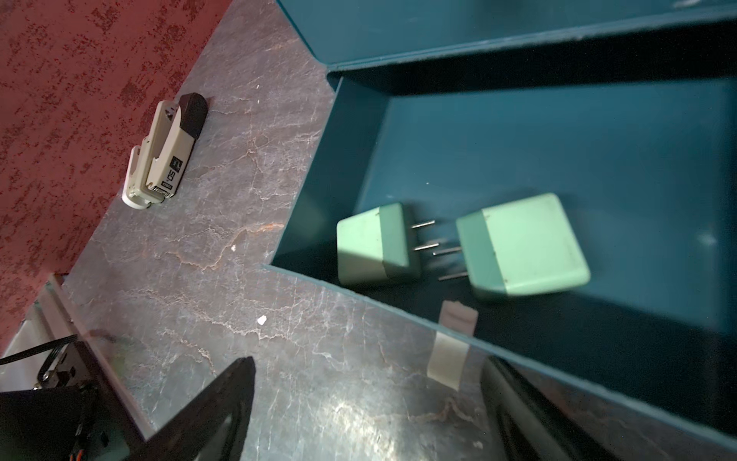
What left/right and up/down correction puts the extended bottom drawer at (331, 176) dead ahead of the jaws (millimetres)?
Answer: left 21mm and up 42mm
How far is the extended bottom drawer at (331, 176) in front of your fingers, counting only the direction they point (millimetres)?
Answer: around 95mm
